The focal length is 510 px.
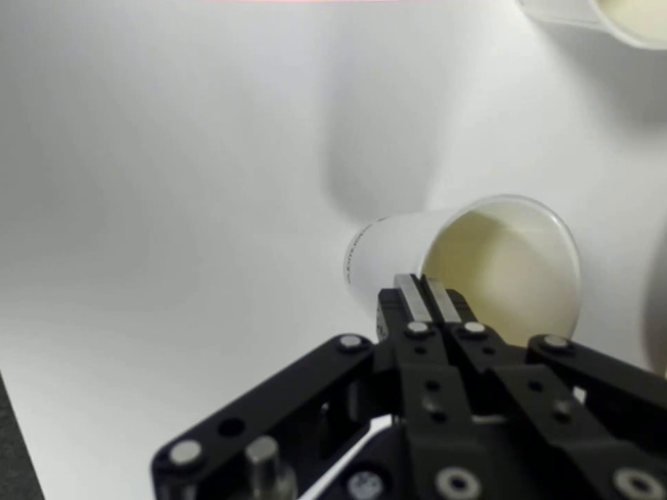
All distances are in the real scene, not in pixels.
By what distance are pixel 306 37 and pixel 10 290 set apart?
22.1 cm

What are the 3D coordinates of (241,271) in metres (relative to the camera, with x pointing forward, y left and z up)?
(0.297, 0.054, -0.012)

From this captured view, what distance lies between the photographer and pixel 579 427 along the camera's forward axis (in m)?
0.090

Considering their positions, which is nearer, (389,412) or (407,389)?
(407,389)

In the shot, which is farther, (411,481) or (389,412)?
(389,412)

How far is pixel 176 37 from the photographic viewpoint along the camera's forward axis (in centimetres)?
24.8

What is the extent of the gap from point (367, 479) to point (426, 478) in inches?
0.47

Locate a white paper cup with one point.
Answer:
(515, 267)

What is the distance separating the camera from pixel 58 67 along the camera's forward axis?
0.251 meters

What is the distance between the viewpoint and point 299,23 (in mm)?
247

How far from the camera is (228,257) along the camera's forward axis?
0.294 metres

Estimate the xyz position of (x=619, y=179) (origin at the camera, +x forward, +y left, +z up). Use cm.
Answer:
(28.4, -15.9, 3.9)

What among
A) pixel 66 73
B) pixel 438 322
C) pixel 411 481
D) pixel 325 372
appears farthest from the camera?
pixel 66 73

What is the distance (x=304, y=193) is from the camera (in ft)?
0.920

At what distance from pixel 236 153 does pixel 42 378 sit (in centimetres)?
19.4

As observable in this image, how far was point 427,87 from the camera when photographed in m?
0.261

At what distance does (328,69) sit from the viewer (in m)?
0.256

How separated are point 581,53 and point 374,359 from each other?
0.219 m
